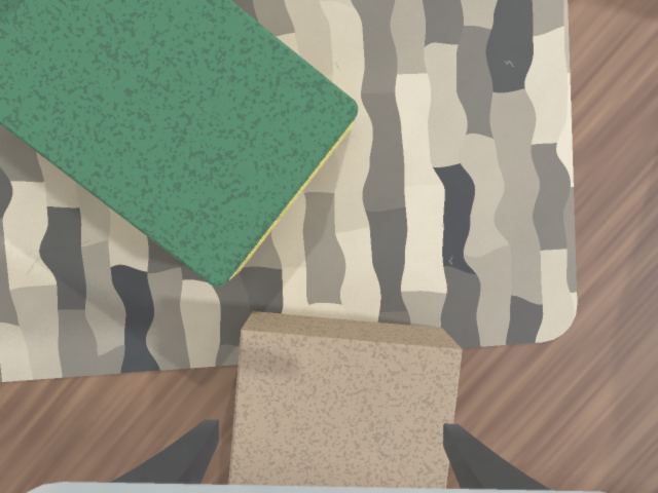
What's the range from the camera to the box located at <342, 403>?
17.1 centimeters.
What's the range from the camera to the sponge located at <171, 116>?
16.2 centimeters.
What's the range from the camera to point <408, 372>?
17.0 centimeters.
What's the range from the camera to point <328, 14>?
19.0 centimeters.
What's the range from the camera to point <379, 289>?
19.9 centimeters.
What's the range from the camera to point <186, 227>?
16.5 centimeters.
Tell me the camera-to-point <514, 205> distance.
19.6 centimeters.
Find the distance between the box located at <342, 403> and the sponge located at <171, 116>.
10.5 centimeters.
